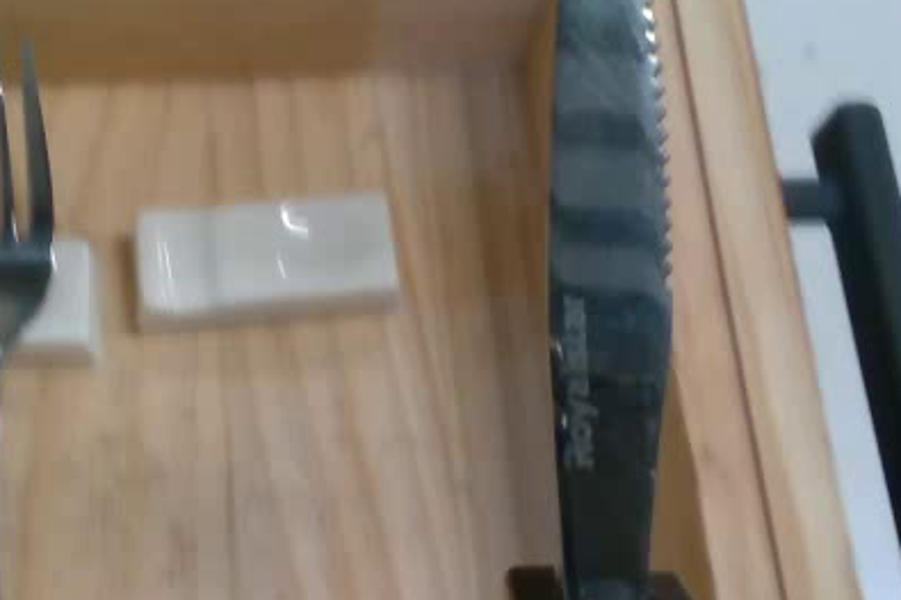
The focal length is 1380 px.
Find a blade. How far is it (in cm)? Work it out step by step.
Pixel: (610, 206)
Endpoints: (550, 262), (667, 262)
Apparent size = 667 - 550 = 117 px
True size ≈ 1.4 cm
Depth = focal length · true size / apparent size = 1380 · 1.4 / 117 = 16.5 cm
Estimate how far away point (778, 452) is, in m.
0.336
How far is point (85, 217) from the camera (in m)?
0.414
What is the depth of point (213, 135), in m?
0.425
